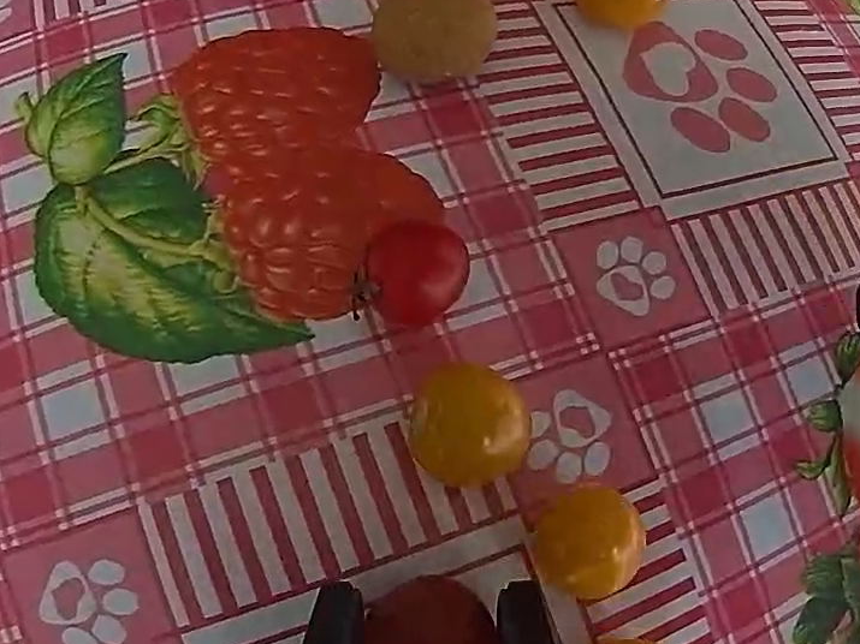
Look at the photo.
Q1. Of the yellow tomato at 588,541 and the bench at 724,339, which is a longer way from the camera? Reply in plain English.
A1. Checking the yellow tomato at 588,541 against the bench, the farther from the camera turns out to be the bench.

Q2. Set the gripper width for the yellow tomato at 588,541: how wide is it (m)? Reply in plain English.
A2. The estimated width of the yellow tomato at 588,541 is 0.02 meters.

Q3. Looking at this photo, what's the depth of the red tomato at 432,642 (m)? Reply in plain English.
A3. The red tomato at 432,642 appears at a camera distance of 0.12 meters.

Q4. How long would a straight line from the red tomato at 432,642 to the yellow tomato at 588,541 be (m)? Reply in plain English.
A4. The vector from the red tomato at 432,642 to the yellow tomato at 588,541 has a length of 0.03 meters.

